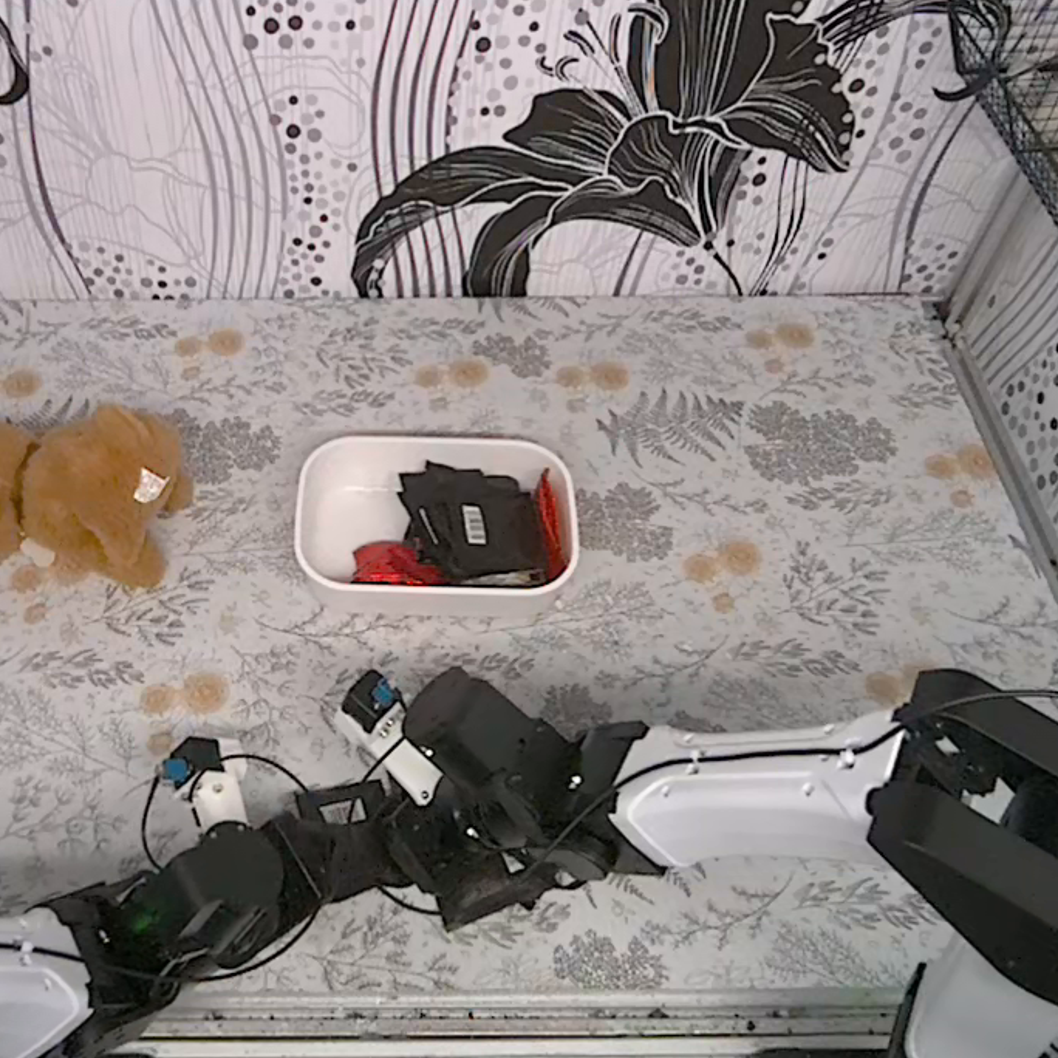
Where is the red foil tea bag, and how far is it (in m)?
(373, 560), 1.002 m
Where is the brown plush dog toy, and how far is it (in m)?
(98, 494), 0.943 m
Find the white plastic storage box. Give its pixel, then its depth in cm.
(345, 488), 106.7 cm
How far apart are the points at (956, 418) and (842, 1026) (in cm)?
60.4
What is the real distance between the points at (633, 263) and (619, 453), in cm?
24.1
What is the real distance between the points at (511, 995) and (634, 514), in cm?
43.8
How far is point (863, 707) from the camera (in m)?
0.940
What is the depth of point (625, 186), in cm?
116.2
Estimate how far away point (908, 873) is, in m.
0.477
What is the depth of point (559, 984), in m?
0.810
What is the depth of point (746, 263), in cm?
123.8
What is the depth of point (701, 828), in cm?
59.6
